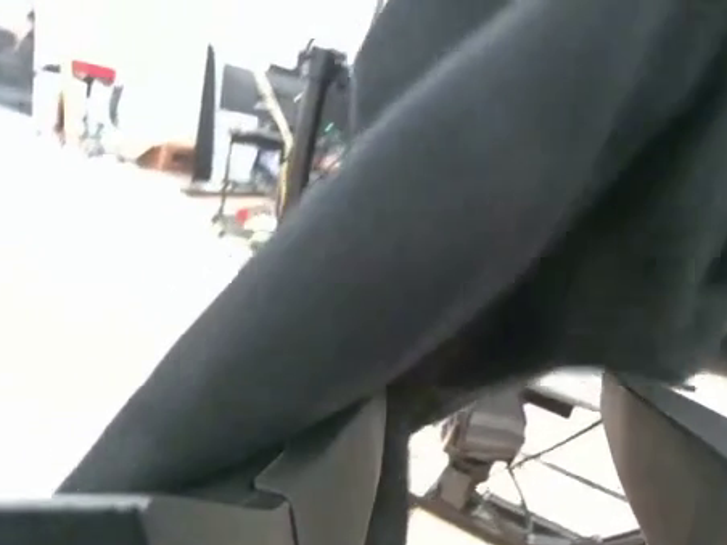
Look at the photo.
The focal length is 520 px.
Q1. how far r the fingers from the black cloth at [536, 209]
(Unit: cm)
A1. Around 4.7 centimeters, I'd say.

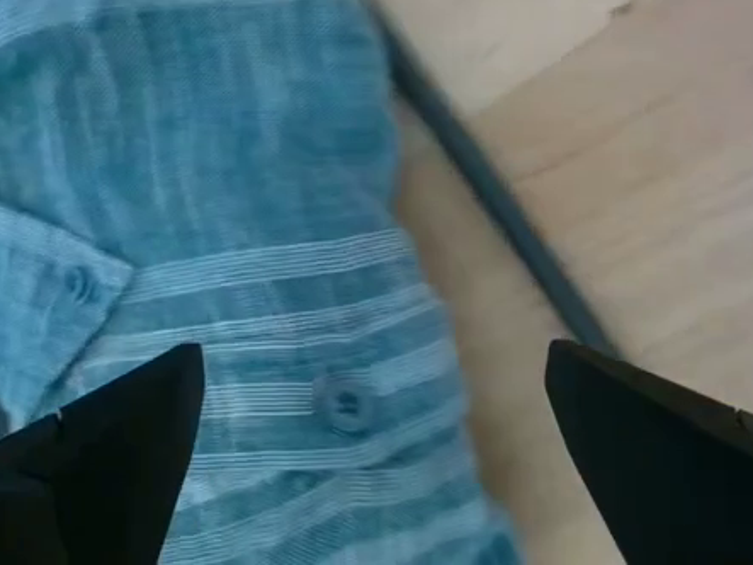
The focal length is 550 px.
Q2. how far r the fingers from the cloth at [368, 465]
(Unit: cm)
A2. Around 3.6 centimeters, I'd say.

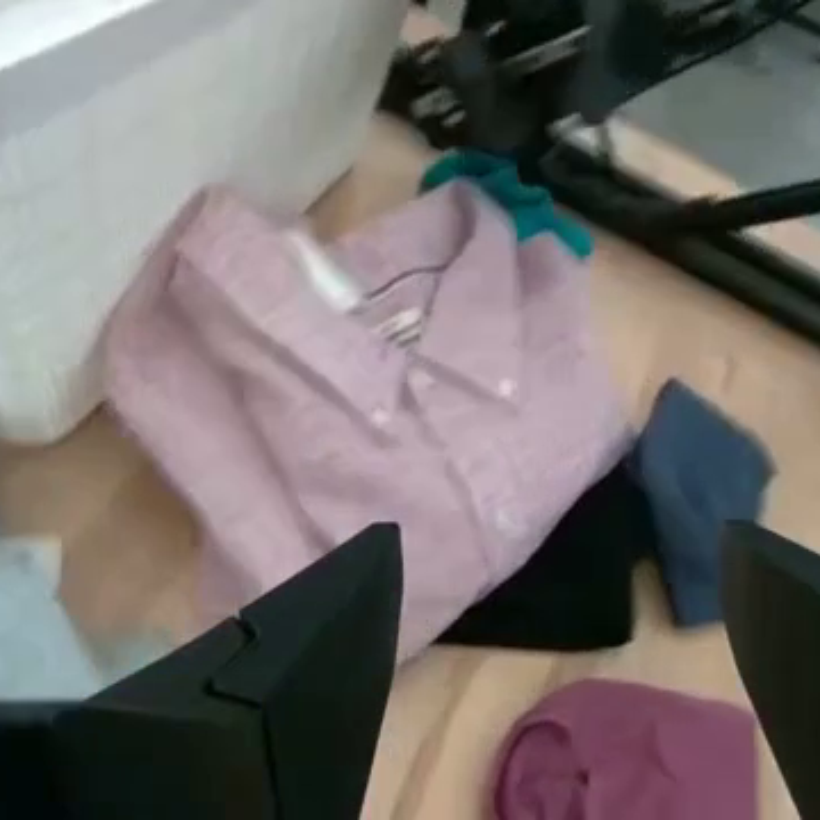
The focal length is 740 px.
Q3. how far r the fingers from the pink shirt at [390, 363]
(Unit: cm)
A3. Around 26.2 centimeters, I'd say.

